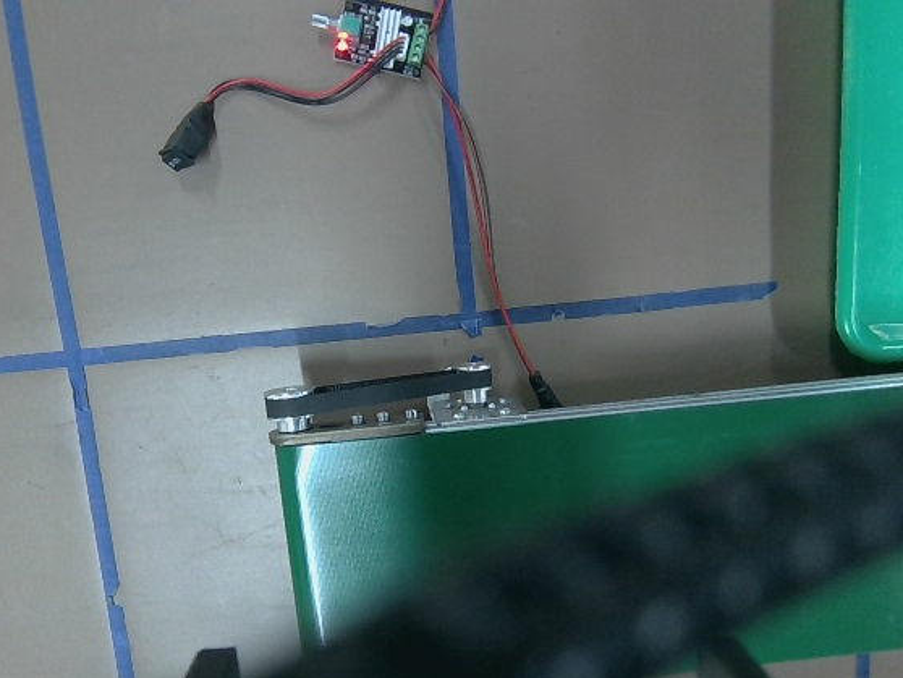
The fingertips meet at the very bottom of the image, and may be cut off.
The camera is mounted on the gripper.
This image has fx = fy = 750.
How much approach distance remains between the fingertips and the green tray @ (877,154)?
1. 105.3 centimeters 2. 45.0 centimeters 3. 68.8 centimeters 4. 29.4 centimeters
4
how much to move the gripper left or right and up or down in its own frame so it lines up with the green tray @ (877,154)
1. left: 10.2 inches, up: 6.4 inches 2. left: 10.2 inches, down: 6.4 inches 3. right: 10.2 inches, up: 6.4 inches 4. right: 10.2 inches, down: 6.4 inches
3
